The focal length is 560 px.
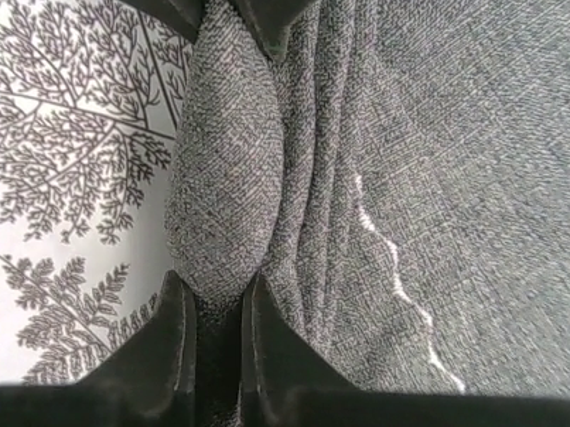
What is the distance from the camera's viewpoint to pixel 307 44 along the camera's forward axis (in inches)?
5.62

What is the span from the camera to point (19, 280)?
14.5cm

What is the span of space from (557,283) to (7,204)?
0.161 metres

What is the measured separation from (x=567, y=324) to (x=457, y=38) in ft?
0.309

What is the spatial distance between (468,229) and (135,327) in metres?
0.100

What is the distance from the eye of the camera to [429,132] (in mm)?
158

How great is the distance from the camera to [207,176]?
0.128 meters

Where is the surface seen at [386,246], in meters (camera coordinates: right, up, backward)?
(0.028, -0.009, -0.161)

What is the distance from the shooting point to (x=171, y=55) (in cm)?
14.2

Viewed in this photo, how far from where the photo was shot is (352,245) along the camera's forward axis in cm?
15.9

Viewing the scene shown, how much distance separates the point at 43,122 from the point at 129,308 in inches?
2.20

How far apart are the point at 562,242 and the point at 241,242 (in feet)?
0.333

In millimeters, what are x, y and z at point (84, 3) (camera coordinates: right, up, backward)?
(-51, 53, -135)

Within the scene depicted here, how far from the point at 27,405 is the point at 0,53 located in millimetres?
127

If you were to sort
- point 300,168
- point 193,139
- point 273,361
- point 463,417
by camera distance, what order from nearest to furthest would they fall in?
point 463,417 → point 273,361 → point 193,139 → point 300,168

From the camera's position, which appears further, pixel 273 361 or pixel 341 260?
pixel 341 260

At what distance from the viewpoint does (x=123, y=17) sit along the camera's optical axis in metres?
0.138

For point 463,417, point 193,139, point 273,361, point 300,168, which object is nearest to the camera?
point 463,417

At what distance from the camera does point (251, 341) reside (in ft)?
0.322

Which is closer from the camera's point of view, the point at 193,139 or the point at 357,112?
the point at 193,139

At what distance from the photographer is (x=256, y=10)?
10.2 centimetres

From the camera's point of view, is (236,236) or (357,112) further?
(357,112)

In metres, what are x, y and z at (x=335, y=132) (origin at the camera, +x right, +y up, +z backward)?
(0.013, 0.022, -0.150)
